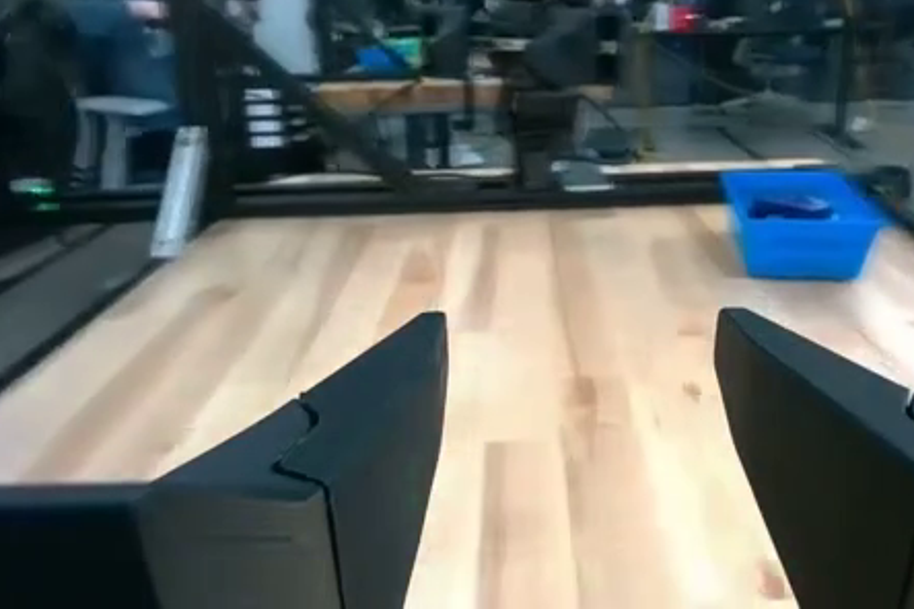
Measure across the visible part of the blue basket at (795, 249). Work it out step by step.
Physical span ≈ 11.9 cm
Edge pixels: (734, 222), (882, 227)
Span in the image = √((882 - 734)² + (227 - 222)²) = 148 px
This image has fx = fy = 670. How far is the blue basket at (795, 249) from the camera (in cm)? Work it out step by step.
Distance from the camera = focal length × physical span / span in the image = 670 × 11.9 / 148 = 53.9 cm
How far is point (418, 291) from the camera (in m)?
0.568
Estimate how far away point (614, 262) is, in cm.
61.6
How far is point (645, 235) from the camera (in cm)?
68.3
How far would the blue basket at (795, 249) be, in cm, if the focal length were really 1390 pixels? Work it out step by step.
Distance from the camera = focal length × physical span / span in the image = 1390 × 11.9 / 148 = 111.8 cm
